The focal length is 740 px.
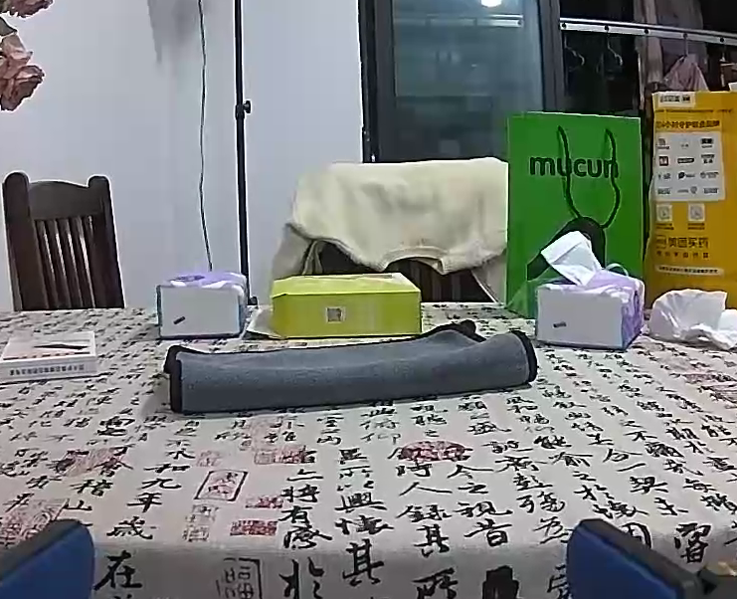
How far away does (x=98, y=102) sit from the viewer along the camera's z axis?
5.286 ft

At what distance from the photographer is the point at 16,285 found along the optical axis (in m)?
1.199

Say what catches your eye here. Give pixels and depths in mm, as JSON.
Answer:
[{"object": "yellow-green box", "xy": [347, 304], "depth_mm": 830}, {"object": "table", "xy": [437, 506], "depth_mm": 366}, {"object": "white box", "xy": [46, 357], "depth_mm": 643}, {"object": "grey towel", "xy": [352, 369], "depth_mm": 559}]

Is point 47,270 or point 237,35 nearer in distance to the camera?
point 47,270

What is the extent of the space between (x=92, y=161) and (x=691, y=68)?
8.291 feet

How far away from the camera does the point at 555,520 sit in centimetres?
34.0

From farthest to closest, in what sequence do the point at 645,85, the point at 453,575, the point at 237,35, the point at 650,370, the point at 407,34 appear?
the point at 645,85 > the point at 407,34 > the point at 237,35 > the point at 650,370 > the point at 453,575

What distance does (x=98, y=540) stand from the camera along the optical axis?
1.057 ft

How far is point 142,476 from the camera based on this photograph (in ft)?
1.334

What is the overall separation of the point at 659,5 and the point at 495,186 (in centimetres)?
225.2

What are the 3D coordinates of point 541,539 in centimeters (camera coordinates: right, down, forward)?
(8.1, 10.9, 32.3)

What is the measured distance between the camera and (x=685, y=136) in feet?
3.024

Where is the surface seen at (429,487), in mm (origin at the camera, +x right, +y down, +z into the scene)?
(33, 100, 390)

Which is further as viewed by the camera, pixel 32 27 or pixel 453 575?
pixel 32 27

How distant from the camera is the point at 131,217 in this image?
70.28 inches

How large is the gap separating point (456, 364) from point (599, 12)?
11.023ft

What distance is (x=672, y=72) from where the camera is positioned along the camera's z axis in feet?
10.201

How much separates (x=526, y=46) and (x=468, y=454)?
2.248 m
